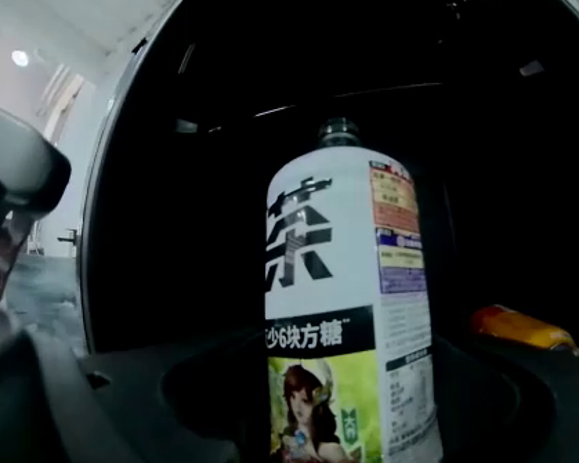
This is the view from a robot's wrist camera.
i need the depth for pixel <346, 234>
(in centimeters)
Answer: 6.9 centimeters
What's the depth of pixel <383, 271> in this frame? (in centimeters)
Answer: 6.4 centimeters
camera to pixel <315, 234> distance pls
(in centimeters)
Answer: 7.4 centimeters
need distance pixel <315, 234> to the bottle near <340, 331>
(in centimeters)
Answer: 3.4 centimeters
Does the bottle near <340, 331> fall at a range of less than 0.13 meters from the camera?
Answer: yes
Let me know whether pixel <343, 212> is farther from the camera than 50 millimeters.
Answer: yes
